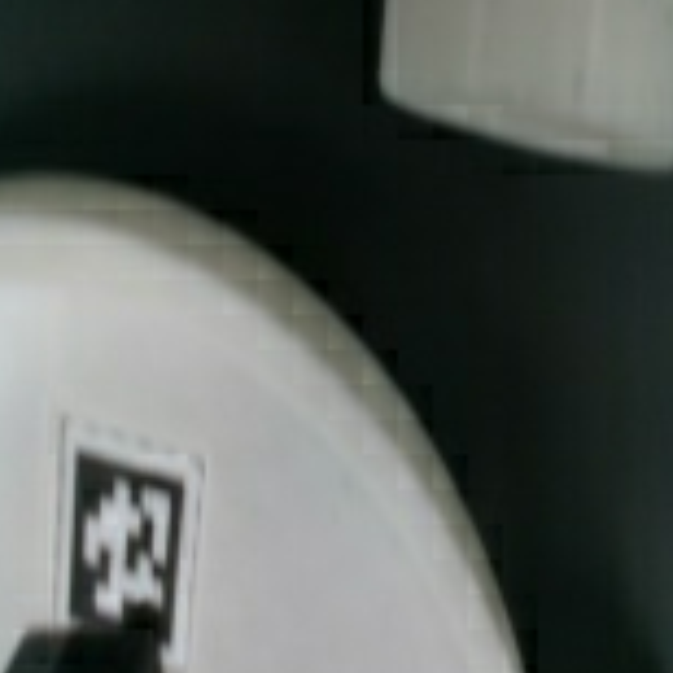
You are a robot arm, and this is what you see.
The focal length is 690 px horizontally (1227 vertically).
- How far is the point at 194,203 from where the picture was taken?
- In camera coordinates, the point at 194,203 has a depth of 5.1 in.
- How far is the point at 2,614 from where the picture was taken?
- In camera coordinates, the point at 2,614 has a depth of 5.5 in.
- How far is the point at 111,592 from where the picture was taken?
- In camera coordinates, the point at 111,592 has a depth of 5.4 in.
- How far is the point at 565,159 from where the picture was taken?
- In camera coordinates, the point at 565,159 has a depth of 5.0 in.
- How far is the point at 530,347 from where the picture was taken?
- In camera coordinates, the point at 530,347 has a depth of 5.2 in.
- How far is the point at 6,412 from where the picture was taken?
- In camera coordinates, the point at 6,412 has a depth of 5.2 in.
